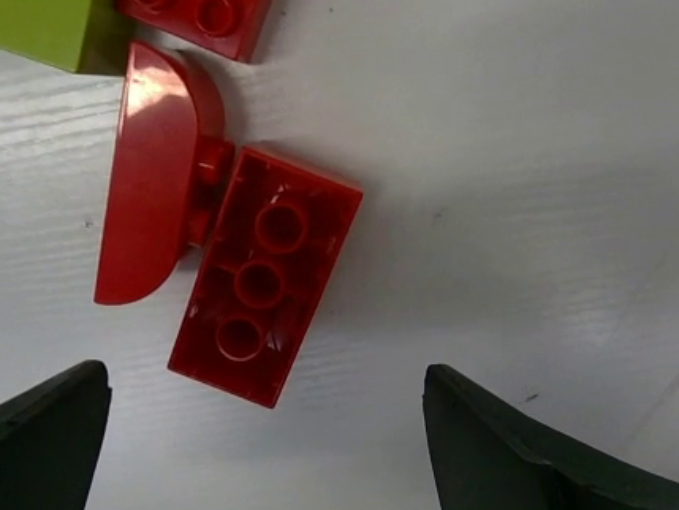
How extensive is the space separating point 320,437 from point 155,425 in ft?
0.17

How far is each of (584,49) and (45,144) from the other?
0.15 m

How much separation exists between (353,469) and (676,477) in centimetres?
9.9

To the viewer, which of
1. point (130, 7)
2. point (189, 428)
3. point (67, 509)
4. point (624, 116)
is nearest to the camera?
point (67, 509)

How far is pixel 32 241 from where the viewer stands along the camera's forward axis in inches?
7.07

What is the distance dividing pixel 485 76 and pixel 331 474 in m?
0.13

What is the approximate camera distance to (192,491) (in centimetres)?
20.0

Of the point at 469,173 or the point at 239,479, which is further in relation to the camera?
the point at 239,479

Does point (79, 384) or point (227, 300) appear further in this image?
point (227, 300)

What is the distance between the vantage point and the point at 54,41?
136 millimetres

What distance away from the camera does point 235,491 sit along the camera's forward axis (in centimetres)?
19.9

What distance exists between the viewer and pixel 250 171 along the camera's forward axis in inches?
6.01

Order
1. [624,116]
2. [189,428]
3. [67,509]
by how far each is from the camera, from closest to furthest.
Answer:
[67,509]
[624,116]
[189,428]

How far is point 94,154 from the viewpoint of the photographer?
173mm

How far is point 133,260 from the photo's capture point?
148 millimetres

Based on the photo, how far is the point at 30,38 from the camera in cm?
13.6

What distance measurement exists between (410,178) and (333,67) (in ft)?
0.12

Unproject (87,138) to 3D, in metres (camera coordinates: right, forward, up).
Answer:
(-0.071, 0.172, 0.033)

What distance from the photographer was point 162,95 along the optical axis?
0.455 ft

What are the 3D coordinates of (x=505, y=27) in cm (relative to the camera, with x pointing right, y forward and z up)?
(4.1, 16.3, 5.7)

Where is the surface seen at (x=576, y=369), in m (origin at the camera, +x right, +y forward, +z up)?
(0.069, 0.186, -0.034)

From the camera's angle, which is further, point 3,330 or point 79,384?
point 3,330

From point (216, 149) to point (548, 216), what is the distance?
91 mm
